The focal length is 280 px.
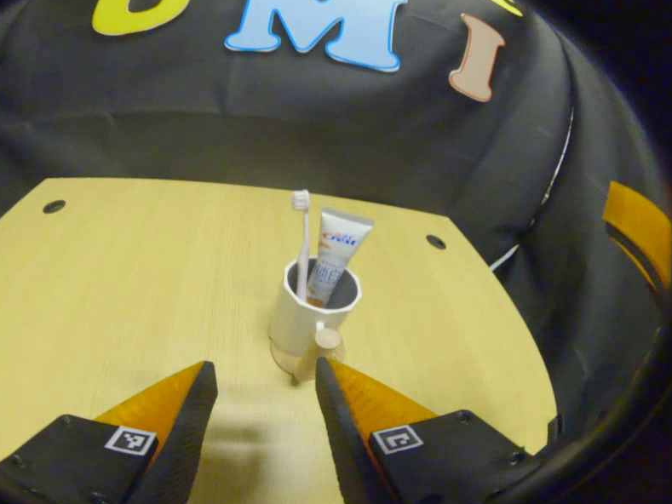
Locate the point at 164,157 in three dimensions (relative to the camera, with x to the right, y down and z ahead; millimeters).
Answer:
(-434, -294, 574)

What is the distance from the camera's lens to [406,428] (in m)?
0.075

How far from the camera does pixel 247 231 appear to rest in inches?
19.77

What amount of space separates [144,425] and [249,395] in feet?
0.723

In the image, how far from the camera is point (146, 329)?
26.6 centimetres

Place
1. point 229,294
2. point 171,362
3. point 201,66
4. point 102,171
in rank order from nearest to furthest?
point 171,362 → point 229,294 → point 201,66 → point 102,171

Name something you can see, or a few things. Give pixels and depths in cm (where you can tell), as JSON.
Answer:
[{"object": "toothbrush", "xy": [304, 264]}, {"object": "cup", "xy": [310, 316], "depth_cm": 24.3}, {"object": "coaster", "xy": [286, 359], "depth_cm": 29.6}]

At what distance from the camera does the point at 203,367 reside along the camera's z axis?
124 mm

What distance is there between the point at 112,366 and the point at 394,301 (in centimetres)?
43.9

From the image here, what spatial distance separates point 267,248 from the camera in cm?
47.7

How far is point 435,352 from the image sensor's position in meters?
0.398

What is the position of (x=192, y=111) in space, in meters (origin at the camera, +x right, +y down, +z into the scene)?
(-0.324, -0.401, 0.516)

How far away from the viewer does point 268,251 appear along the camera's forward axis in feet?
1.541

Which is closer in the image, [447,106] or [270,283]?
[270,283]

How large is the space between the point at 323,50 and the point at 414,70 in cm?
24.1

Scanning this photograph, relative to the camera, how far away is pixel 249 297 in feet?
1.219

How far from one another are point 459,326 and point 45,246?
2.626 ft

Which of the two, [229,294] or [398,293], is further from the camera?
[398,293]
